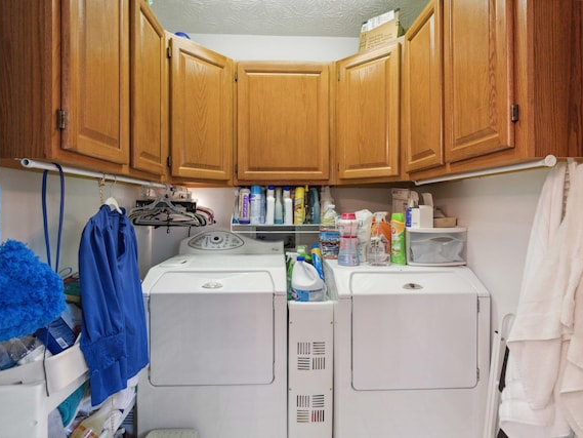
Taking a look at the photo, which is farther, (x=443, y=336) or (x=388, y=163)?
(x=388, y=163)

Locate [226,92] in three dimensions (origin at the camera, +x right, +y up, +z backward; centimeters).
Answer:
(-40, 79, -200)

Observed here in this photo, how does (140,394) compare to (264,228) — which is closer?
(140,394)

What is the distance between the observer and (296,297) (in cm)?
166

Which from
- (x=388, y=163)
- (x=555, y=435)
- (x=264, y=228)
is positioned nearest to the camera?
(x=555, y=435)

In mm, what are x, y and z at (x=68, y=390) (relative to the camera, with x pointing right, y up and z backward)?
(-672, -515, -958)

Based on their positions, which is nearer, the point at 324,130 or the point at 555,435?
the point at 555,435

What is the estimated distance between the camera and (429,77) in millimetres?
1548

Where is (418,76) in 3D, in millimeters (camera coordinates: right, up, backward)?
(657, 736, -1661)

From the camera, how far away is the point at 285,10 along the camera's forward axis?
2088mm

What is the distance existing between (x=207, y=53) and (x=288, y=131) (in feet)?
2.17

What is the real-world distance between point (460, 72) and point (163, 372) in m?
1.86

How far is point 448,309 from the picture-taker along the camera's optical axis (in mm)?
1543

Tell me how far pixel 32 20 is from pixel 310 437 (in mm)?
1943

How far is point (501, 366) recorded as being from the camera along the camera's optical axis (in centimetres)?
141

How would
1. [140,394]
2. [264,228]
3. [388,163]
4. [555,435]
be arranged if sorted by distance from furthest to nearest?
1. [264,228]
2. [388,163]
3. [140,394]
4. [555,435]

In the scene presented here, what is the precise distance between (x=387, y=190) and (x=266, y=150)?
1015 millimetres

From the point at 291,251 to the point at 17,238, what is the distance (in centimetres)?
153

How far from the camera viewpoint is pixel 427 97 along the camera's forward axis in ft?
5.14

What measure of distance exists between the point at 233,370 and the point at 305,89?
1674 millimetres

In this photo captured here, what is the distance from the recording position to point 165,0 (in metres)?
1.99

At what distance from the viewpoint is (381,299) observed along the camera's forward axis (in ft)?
5.04

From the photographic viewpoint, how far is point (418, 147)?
1685 millimetres
